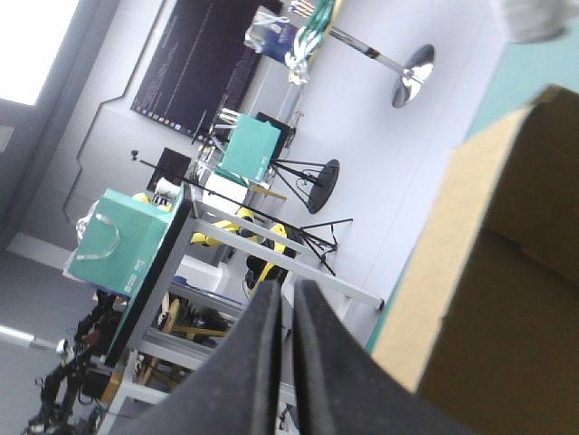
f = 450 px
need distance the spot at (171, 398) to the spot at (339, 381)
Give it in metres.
0.026

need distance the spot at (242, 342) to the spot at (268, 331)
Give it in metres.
0.006

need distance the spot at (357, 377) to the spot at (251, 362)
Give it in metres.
0.018

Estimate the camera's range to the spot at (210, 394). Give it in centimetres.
6.8

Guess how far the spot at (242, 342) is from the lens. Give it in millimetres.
85

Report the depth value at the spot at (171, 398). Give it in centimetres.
6.8

